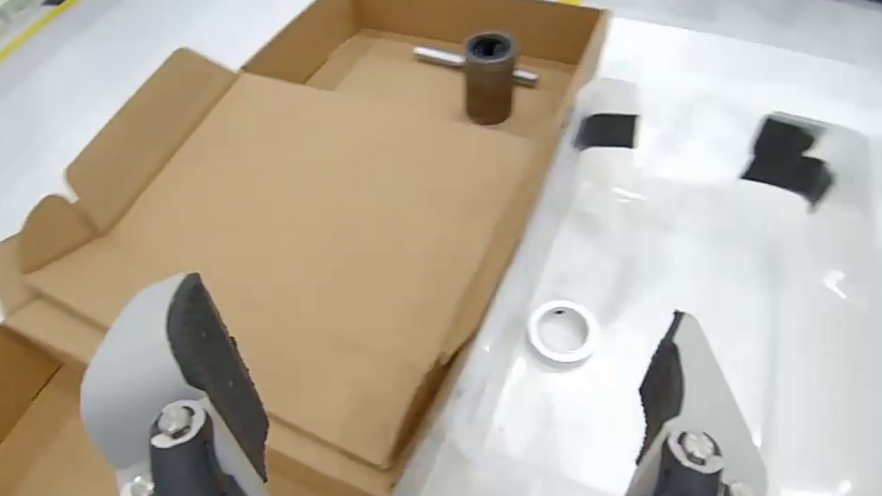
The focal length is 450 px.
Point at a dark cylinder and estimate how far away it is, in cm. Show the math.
Position in the image: (490, 56)
Opposite edges: (465, 78), (513, 78)
Size in pixels = 513 - 465 = 48 px
Real size ~ 4.6 cm
Depth = focal length * real size / size in pixels = 450 * 4.6 / 48 = 43.1 cm
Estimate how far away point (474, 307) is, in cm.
26.7
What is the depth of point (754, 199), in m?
0.364
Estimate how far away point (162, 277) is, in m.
0.331
